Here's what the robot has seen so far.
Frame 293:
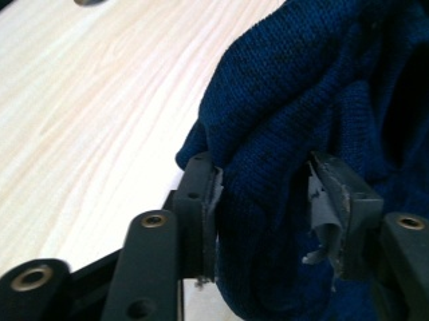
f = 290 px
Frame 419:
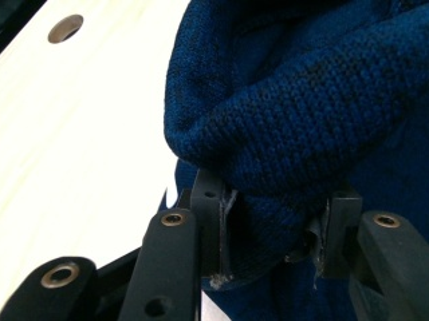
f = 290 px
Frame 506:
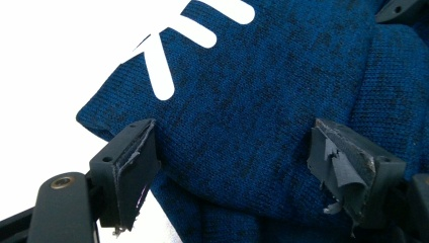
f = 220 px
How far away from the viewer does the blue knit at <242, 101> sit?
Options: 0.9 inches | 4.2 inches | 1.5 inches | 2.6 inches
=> 4.2 inches
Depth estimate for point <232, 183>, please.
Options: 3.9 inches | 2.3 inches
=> 3.9 inches
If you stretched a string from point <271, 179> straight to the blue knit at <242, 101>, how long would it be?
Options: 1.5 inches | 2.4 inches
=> 1.5 inches
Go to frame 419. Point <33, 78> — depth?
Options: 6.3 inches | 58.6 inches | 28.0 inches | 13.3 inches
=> 13.3 inches
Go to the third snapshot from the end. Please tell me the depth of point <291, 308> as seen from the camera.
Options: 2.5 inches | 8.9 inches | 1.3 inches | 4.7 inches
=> 4.7 inches
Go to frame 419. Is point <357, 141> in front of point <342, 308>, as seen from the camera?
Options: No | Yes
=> Yes
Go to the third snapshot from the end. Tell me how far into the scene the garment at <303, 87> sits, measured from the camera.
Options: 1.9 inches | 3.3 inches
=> 3.3 inches
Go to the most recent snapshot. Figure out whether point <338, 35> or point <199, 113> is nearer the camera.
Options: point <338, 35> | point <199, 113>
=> point <199, 113>
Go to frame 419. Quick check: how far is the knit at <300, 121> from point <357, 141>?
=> 0.6 inches
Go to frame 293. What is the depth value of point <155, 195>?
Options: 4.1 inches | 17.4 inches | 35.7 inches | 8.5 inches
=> 8.5 inches
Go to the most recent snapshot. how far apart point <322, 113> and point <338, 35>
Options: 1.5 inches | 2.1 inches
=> 2.1 inches
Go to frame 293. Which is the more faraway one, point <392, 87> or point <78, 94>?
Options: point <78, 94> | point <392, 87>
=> point <78, 94>
